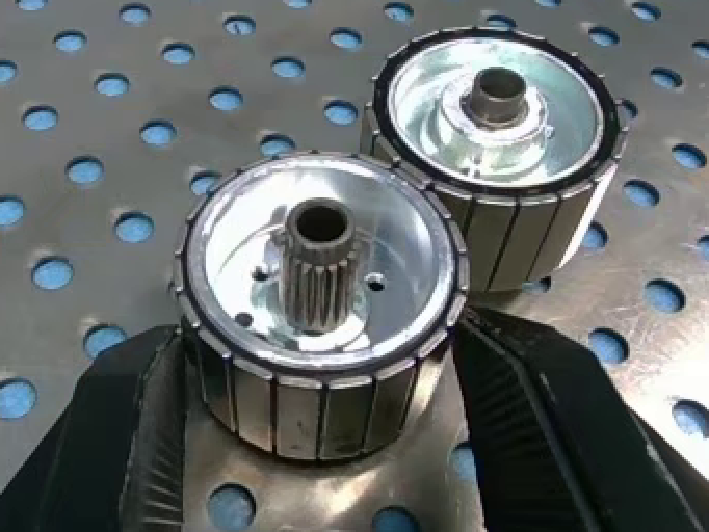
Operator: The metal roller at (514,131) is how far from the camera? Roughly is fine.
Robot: Somewhere near 115 millimetres.
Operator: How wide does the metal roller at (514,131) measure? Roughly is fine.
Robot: Approximately 39 millimetres.
